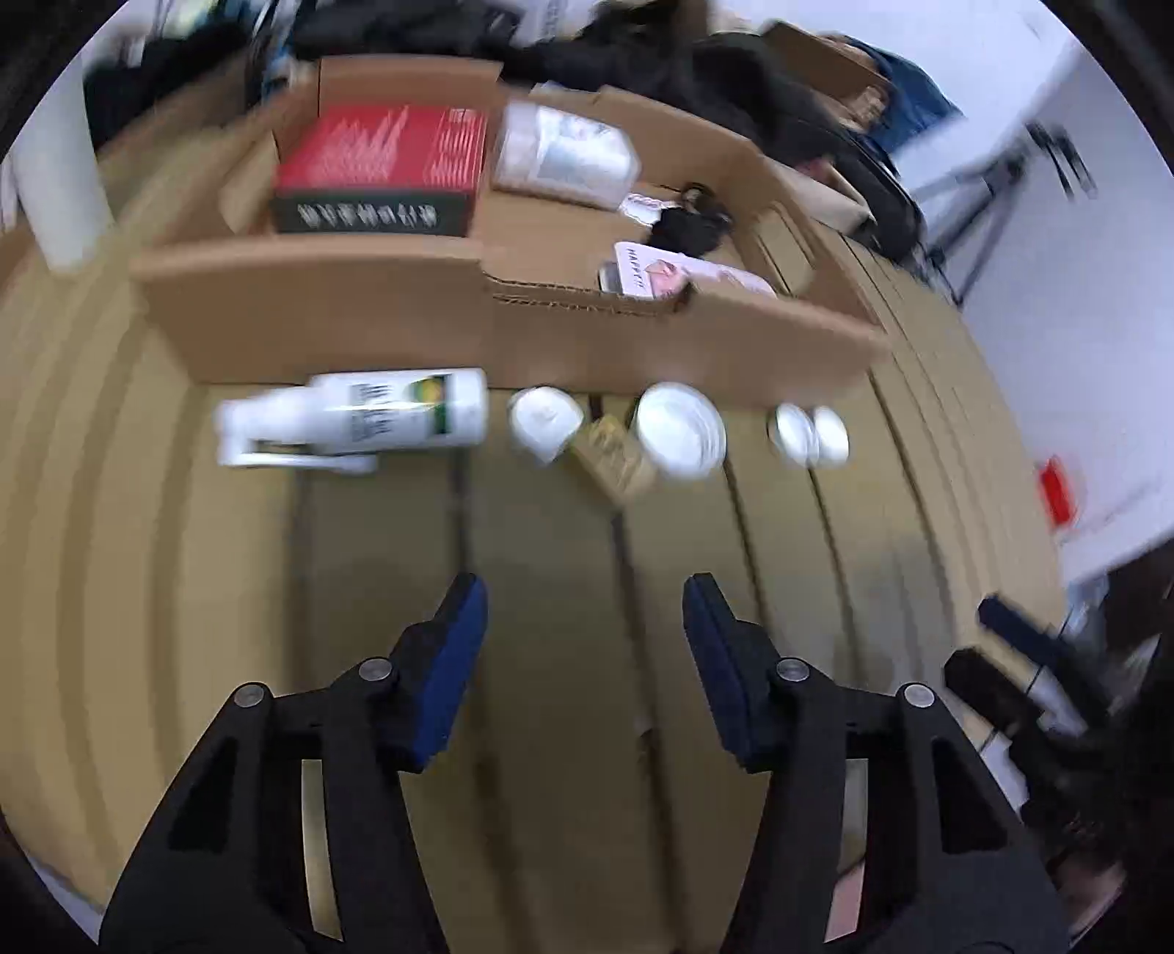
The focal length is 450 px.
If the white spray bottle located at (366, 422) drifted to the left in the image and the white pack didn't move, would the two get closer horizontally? no
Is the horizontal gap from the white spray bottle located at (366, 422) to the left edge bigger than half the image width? no
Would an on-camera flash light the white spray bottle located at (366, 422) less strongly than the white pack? no
